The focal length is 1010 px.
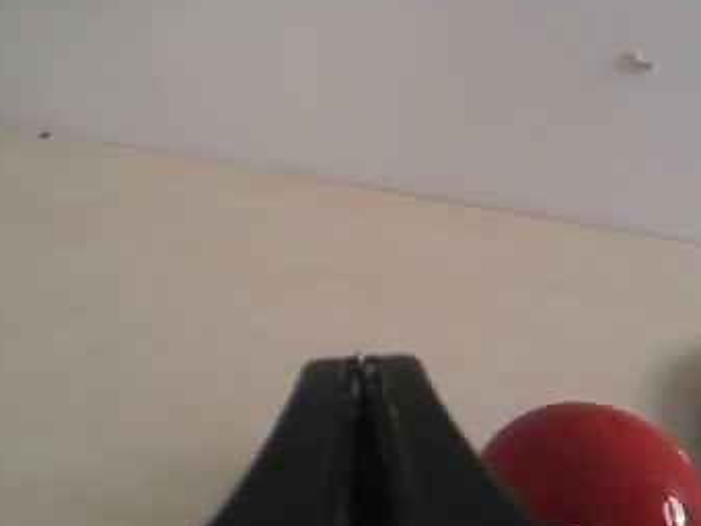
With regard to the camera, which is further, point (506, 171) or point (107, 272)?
point (506, 171)

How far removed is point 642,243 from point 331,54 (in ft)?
0.84

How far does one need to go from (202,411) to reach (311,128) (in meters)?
0.28

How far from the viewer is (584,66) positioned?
662 mm

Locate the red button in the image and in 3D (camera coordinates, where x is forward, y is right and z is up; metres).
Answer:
(617,496), at (0.341, 0.087, -0.075)

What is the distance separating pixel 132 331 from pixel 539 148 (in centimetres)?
31.9

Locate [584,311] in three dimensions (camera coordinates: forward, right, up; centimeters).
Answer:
(61.7, 14.1, -2.9)

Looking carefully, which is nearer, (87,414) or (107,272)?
(87,414)

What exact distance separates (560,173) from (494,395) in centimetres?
23.5

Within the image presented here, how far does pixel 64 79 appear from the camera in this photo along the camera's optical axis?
70.6 cm

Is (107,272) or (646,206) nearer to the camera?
(107,272)

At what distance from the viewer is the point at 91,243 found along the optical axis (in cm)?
60.4

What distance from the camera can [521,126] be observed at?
691 mm

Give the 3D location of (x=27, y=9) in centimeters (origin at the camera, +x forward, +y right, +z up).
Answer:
(67.9, -22.0, 17.3)

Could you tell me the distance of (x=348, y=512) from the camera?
9.0 cm

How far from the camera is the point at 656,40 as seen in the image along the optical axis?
2.120ft

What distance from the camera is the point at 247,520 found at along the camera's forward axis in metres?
0.08

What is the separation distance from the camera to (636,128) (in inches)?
26.87
